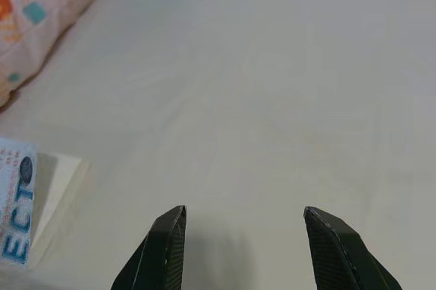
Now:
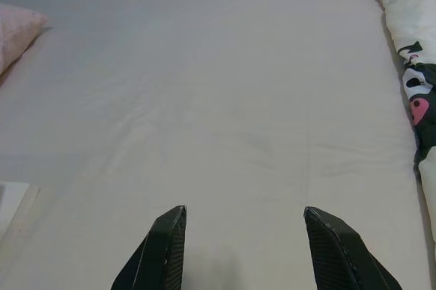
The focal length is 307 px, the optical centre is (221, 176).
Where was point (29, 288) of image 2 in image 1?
[78, 264]
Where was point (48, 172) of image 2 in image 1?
[98, 148]
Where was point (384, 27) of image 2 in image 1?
out of view
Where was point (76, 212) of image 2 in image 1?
[124, 193]
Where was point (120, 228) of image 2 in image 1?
hidden
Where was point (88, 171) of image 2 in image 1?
[138, 151]
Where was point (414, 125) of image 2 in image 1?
out of view
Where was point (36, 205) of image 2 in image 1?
[86, 181]
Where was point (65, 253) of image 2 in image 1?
[113, 234]
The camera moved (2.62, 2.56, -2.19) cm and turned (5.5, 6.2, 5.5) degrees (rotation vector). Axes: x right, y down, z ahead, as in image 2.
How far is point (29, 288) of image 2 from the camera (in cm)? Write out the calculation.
In image 1: (78, 264)
Lens distortion: small
With the camera's turn undone = (78, 264) rotated by (-5.5, -6.2, -5.5) degrees = (41, 320)
Disparity in y = 320 - 288 = 32 px
Pixels from centre = 320 - 176 = 144 px
Depth = (focal length * move down - pixels from centre * move ahead) / disparity = (307 * 2.56 - 144 * (-2.19)) / 32 = (785.92 - (-315.36)) / 32 = 1101.28 / 32 = 34.4 cm
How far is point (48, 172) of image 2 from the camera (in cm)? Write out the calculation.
In image 1: (98, 148)
Lens distortion: small
With the camera's turn undone = (98, 148) rotated by (-5.5, -6.2, -5.5) degrees = (57, 191)
Disparity in y = 191 - 172 = 19 px
Pixels from centre = 191 - 176 = 15 px
Depth = (focal length * move down - pixels from centre * move ahead) / disparity = (307 * 2.56 - 15 * (-2.19)) / 19 = (785.92 - (-32.85)) / 19 = 818.77 / 19 = 43.1 cm
